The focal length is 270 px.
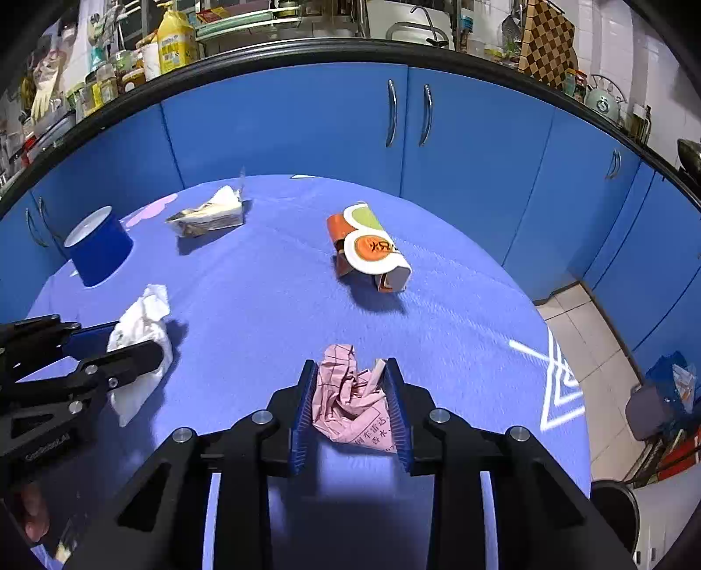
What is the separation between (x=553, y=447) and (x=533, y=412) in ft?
0.085

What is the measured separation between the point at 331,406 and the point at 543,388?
4.96 inches

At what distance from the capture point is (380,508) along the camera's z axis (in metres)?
0.092

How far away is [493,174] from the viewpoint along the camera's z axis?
0.461 m

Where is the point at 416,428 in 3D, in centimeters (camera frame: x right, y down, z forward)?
(2.0, 3.9, 7.3)

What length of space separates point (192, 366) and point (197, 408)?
2.8cm

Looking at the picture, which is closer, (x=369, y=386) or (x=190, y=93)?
(x=369, y=386)

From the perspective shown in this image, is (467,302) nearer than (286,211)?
Yes

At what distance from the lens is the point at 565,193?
0.525 meters

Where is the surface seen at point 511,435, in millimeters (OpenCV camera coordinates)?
(48, 41, 62)

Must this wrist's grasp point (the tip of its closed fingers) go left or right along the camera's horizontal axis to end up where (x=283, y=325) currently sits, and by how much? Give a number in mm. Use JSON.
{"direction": "left", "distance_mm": 41}

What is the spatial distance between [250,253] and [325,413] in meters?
0.147

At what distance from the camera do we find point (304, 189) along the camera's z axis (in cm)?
27.3

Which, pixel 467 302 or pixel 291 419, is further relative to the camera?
pixel 467 302

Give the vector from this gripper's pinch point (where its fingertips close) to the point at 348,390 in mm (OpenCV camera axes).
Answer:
(-2, 2, -22)

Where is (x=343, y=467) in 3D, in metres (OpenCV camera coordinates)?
(-0.003, 0.077, 0.106)

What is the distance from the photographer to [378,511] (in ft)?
0.300

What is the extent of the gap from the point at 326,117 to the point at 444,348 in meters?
0.358

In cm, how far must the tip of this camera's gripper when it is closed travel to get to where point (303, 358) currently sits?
3.1

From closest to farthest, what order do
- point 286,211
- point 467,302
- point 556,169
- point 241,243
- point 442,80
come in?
point 467,302
point 241,243
point 286,211
point 442,80
point 556,169

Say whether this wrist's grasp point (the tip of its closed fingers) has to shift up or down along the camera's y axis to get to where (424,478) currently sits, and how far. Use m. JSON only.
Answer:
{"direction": "down", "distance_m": 0.047}

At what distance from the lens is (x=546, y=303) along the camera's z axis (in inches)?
36.35

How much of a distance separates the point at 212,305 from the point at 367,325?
4.16 inches

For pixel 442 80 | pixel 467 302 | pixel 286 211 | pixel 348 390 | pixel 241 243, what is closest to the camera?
pixel 348 390

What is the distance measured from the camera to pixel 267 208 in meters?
0.249

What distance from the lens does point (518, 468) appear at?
50 millimetres

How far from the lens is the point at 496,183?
1.572 feet
